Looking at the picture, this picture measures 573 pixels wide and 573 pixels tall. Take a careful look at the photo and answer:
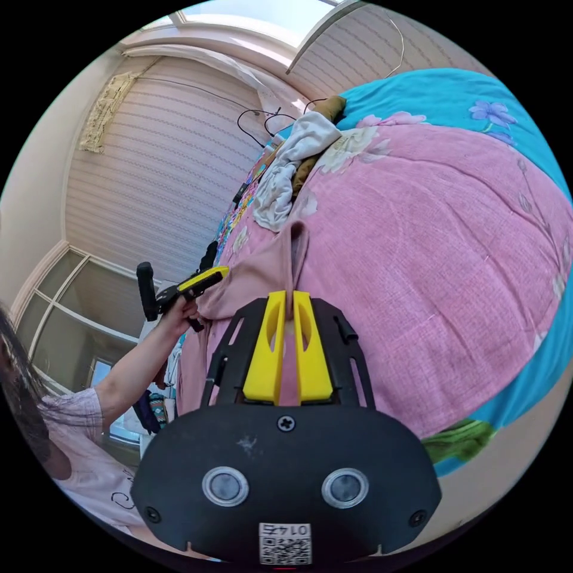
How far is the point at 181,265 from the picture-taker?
2.21 metres

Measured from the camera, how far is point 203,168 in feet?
4.58

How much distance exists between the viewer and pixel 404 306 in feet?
0.36

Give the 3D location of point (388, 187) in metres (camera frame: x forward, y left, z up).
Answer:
(0.155, -0.119, 0.125)

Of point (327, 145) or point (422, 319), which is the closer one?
point (422, 319)

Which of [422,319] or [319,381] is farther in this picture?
[422,319]

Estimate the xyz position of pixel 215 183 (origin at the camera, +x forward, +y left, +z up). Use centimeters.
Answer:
(157.3, 82.8, 123.8)

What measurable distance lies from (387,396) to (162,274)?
9.643 ft

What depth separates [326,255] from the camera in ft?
0.70

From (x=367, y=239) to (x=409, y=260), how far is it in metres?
0.06

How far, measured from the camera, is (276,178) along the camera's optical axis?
0.37m

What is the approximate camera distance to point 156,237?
1747 millimetres

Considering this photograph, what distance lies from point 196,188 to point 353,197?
204.1 cm

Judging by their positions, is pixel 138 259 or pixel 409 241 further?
pixel 138 259

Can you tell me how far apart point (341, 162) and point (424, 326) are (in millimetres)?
314

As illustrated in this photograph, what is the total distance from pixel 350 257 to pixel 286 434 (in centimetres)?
17.4

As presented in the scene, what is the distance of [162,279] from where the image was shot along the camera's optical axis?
2252mm

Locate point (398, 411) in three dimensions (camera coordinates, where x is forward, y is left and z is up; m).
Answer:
(0.084, -0.077, -0.084)

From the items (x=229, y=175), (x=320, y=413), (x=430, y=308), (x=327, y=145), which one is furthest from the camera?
(x=229, y=175)

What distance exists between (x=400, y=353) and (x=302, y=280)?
0.16 meters

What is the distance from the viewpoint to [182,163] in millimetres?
1267

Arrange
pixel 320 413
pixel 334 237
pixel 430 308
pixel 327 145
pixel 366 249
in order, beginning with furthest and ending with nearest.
pixel 327 145 → pixel 334 237 → pixel 366 249 → pixel 430 308 → pixel 320 413

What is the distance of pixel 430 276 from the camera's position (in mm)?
99
